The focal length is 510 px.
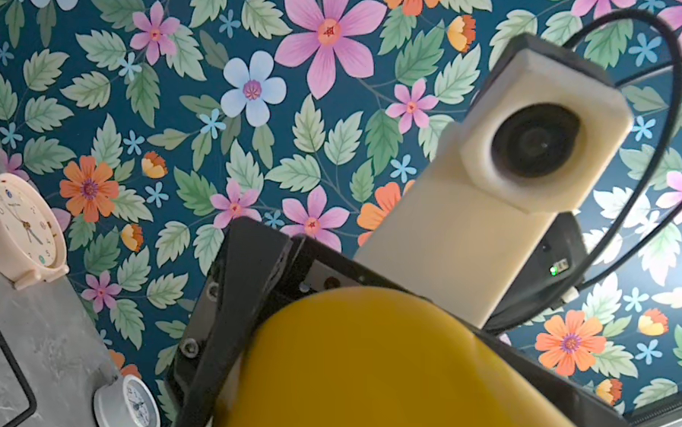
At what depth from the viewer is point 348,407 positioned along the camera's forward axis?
85 mm

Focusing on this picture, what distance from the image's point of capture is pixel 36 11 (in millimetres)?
672

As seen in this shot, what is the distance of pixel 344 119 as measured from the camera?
2.410 ft

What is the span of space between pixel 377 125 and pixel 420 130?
0.184ft

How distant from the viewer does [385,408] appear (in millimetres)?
82

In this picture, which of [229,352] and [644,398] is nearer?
[229,352]

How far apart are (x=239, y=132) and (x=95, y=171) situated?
0.710 ft

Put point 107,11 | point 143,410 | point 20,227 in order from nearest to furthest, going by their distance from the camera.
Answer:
1. point 20,227
2. point 143,410
3. point 107,11

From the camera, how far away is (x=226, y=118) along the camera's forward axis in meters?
0.72

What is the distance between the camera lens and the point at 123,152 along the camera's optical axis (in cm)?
70.2

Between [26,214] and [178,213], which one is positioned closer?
[26,214]

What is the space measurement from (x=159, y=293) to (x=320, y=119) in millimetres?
329

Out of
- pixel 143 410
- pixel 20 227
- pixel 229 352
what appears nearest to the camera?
pixel 229 352

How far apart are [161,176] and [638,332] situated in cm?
69.7

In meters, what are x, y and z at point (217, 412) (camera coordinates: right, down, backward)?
(-0.031, 0.046, -0.120)

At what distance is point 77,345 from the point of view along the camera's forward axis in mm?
580

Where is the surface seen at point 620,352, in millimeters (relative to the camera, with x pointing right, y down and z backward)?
(379, 190, -804)

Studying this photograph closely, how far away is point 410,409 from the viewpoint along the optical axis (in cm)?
8.2

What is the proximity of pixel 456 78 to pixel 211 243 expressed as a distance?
384mm

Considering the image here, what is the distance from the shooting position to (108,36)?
68.6cm

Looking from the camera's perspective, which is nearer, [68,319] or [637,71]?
[68,319]

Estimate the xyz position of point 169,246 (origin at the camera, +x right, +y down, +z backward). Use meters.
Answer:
(-0.254, 0.043, -0.723)

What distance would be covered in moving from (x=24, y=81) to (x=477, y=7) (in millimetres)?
610
